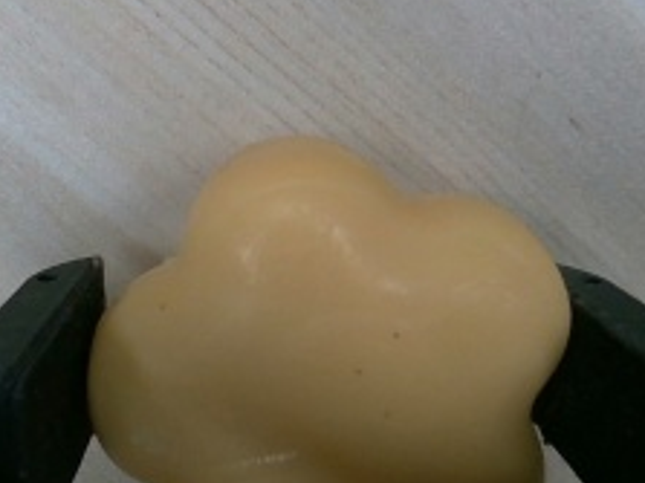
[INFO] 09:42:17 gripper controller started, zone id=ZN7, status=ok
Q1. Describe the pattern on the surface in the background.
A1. Fine diagonal wood-grain streaks

Q2. Which is the more faraway one, the surface at (x=82, y=67) or the surface at (x=501, y=452)?
A2. the surface at (x=82, y=67)

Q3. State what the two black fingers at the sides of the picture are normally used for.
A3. Gripping and holding objects

Q4. Taking depth into account, what's the distance between the surface at (x=420, y=325) and the pale yellow flower-shaped soap seen at (x=331, y=365)? In cm, please. A rough figure will do.
A4. 1 centimeter

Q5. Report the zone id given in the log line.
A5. The zone id is ZN7.

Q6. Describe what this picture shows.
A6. A smooth, glossy yellow object with rounded lobes sits between two black gripper fingers above a pale wood-grain surface.

